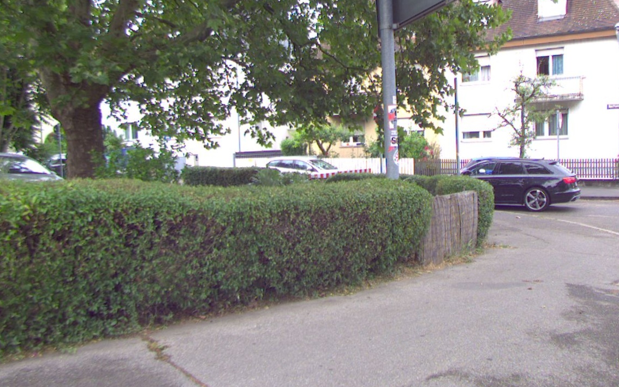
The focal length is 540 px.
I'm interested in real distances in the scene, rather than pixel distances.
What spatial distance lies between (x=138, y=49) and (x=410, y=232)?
4.39m

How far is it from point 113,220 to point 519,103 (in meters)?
22.0

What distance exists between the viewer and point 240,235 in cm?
458

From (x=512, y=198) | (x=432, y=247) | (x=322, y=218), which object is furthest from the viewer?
(x=512, y=198)

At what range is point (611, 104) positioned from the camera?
20.1 meters

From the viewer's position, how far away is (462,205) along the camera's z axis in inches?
289

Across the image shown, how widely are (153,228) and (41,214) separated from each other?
2.48 feet

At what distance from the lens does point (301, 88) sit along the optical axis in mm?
10104

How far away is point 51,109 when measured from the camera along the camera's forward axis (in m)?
9.45

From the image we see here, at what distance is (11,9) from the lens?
6.63 meters

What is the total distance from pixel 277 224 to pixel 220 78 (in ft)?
25.4

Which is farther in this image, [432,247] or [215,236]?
[432,247]

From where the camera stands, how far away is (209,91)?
39.8ft

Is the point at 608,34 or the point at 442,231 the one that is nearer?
the point at 442,231

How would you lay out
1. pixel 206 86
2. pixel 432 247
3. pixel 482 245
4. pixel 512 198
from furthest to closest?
pixel 512 198, pixel 206 86, pixel 482 245, pixel 432 247

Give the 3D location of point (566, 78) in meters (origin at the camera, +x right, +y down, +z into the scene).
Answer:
(11.76, -5.07, 23.83)

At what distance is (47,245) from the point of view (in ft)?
11.9

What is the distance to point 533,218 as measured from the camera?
38.8ft

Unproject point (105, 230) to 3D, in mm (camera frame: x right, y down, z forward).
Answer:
(-1457, 252, 4024)

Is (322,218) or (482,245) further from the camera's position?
(482,245)

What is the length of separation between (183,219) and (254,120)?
9106 mm

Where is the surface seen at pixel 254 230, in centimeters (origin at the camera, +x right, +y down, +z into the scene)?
(-45, 29, 458)

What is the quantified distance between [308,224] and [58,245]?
2.06m
